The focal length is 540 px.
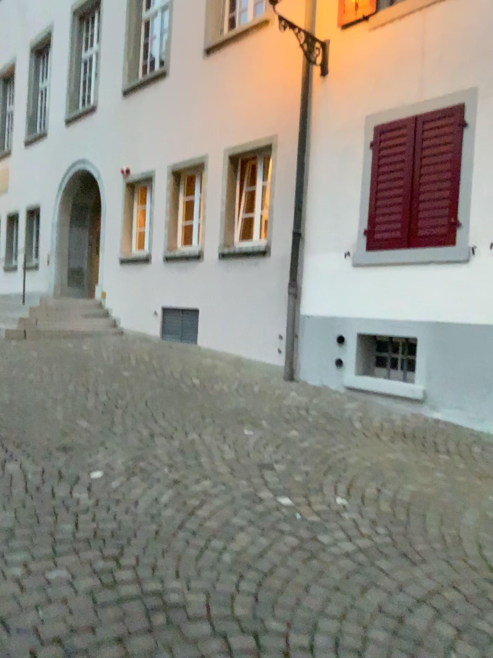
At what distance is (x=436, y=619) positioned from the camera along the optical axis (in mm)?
2268

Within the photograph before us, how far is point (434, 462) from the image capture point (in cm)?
431

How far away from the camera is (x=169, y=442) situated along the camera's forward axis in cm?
443

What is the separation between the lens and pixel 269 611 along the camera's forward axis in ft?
7.30

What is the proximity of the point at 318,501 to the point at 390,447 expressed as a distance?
1462 mm

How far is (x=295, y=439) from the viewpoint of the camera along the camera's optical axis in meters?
4.72

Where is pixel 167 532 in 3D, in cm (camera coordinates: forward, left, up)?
(285, 41, -110)

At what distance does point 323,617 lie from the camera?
222cm

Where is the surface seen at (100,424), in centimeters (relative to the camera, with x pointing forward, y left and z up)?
(481, 128, -90)

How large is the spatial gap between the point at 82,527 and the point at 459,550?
1.99 m

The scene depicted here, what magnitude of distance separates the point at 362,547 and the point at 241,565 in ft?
2.26

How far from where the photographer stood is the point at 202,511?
3150 mm

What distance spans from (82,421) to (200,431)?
1069 millimetres

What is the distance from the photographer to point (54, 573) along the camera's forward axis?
2.36 m

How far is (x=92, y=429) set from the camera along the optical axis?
464 cm

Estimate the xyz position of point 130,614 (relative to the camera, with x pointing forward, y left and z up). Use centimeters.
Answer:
(212, 45, -114)
